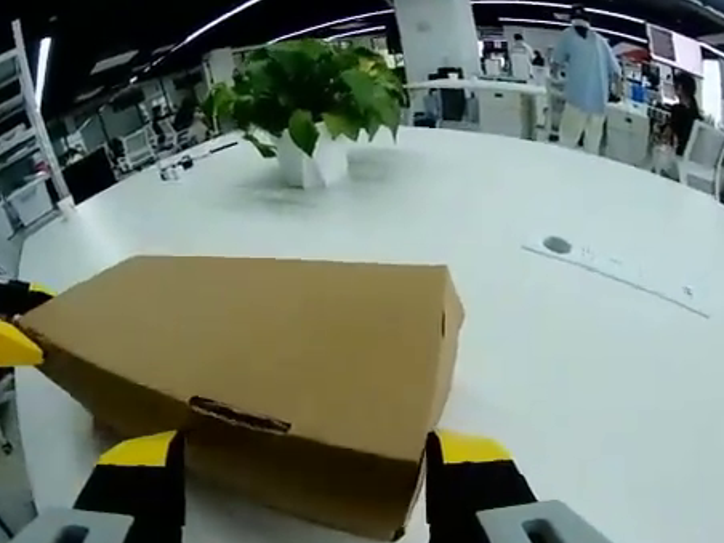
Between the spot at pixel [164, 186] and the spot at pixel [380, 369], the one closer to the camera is the spot at pixel [380, 369].
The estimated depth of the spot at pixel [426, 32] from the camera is 395 centimetres.
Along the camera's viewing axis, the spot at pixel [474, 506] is 6 centimetres out.
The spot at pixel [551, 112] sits 232 centimetres from the camera.
